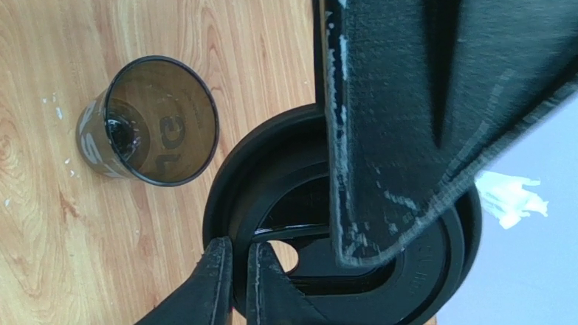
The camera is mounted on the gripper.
The coffee cup located at 154,135 is farther from the camera than the point at 437,35 by 299 millimetres.
Depth comparison of the point at 195,48 and the point at 370,320: the farther is the point at 195,48.
The estimated depth of the black lid located at 266,180 from the camera is 139 millimetres.
The distance from the camera to the point at 453,262 comes out to 152 millimetres.
The depth of the point at 0,250 is 315 millimetres.
